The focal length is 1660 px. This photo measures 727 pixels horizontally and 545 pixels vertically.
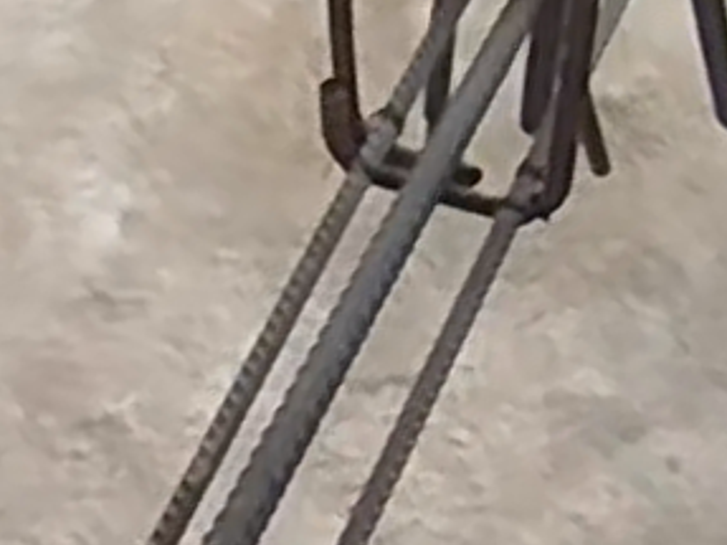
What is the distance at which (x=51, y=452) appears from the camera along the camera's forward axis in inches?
71.13

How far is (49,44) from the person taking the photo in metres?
2.170

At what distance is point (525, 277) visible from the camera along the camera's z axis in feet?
5.863

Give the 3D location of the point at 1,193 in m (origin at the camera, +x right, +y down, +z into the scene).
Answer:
(-0.430, -0.094, 2.034)

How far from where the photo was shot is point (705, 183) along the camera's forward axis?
185.7 cm

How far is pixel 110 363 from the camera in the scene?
6.112 ft

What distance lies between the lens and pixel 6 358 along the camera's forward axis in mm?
1883

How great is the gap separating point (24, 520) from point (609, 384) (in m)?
0.618

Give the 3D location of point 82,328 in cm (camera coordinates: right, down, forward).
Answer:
(-31.0, 6.2, 188.6)

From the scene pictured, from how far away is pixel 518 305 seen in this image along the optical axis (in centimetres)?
176.9

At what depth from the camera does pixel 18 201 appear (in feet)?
6.630

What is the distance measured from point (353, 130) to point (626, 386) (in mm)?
1099

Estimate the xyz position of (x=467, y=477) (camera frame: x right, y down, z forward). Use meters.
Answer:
(0.104, 0.205, 1.657)

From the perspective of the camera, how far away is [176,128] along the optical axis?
2.129 metres
